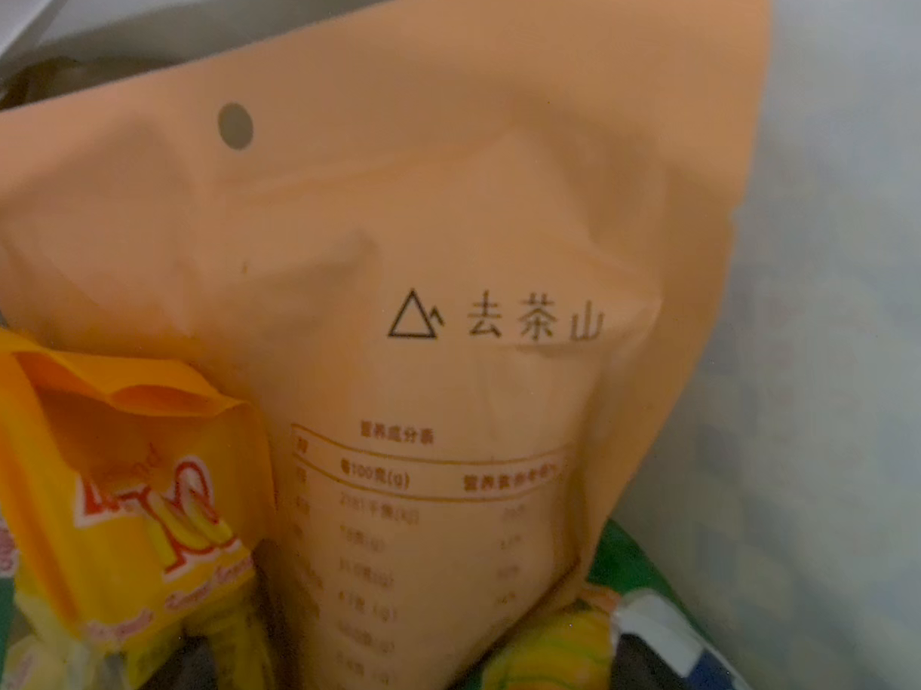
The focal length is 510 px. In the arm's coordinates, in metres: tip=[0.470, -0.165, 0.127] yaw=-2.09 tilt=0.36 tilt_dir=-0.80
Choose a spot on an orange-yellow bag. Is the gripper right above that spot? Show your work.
Orange-yellow bag: at (49, 491)
Spot straight below the gripper: (402, 652)
Gap right in the image ≈ -0.056 m
Gap up in the image ≈ 0.035 m
Image right, in the arm's axes = (cos(yaw), sin(yaw)) = (cos(-2.09), sin(-2.09)) = (-0.496, -0.868)
Image up, in the arm's axes = (-sin(yaw), cos(yaw)) = (0.868, -0.496)
Move = gap right × image right + gap up × image up = -0.056 × (-0.496, -0.868) + 0.035 × (0.868, -0.496) = (0.058, 0.031) m
New position = tip + move = (0.470, -0.165) + (0.058, 0.031) = (0.528, -0.134) m
Distance to move = √(0.058² + 0.031²) = 0.066 m
Lined up (within 0.02 m)? 0.066 ≥ 0.02, so no
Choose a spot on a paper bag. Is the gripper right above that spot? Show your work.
Paper bag: at (400, 211)
Spot straight below the gripper: (402, 652)
Gap right in the image ≈ -0.001 m
Gap up in the image ≈ 0.077 m
Image right, in the arm's axes = (cos(yaw), sin(yaw)) = (cos(-2.09), sin(-2.09)) = (-0.496, -0.868)
Image up, in the arm's axes = (-sin(yaw), cos(yaw)) = (0.868, -0.496)
Move = gap right × image right + gap up × image up = -0.001 × (-0.496, -0.868) + 0.077 × (0.868, -0.496) = (0.067, -0.037) m
New position = tip + move = (0.470, -0.165) + (0.067, -0.037) = (0.537, -0.202) m
Distance to move = √(0.067² + (-0.037)²) = 0.077 m
Lined up (within 0.02 m)? 0.077 ≥ 0.02, so no
